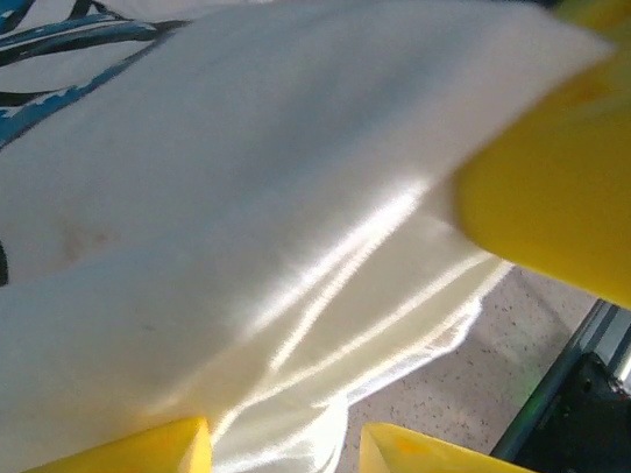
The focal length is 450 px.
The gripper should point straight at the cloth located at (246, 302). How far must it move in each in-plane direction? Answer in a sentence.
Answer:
Jog 0.2 in left and 1.4 in up.
